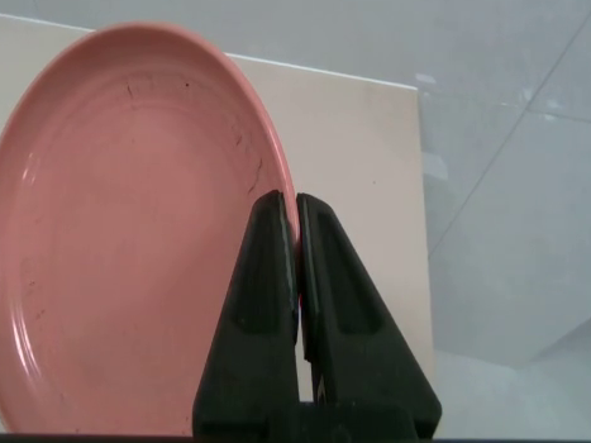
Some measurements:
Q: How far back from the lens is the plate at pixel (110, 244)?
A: The camera is 188 mm from the plate at pixel (110, 244).
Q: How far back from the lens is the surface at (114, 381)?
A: The camera is 176 mm from the surface at (114, 381).
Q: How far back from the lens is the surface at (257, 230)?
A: The camera is 117 mm from the surface at (257, 230).
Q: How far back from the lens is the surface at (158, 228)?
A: The camera is 178 mm from the surface at (158, 228).
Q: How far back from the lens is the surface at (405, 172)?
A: The camera is 495 mm from the surface at (405, 172).
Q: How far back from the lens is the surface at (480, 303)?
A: The camera is 1030 mm from the surface at (480, 303).
